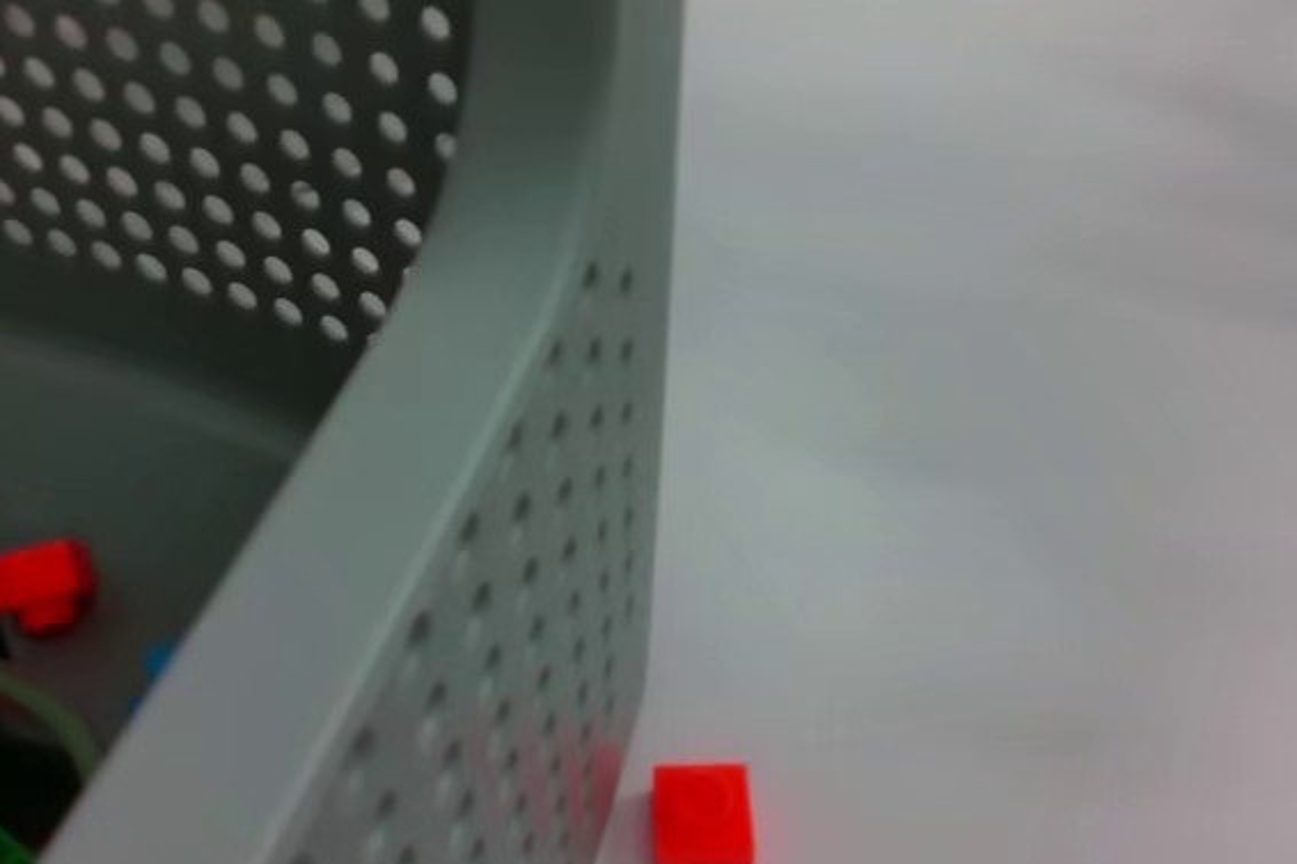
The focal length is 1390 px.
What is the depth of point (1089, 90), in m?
0.35
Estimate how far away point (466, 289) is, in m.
0.09
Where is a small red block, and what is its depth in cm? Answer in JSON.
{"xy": [702, 800], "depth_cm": 22.7}
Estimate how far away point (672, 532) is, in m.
0.27
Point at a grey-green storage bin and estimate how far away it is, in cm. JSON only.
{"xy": [184, 147], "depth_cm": 24.5}
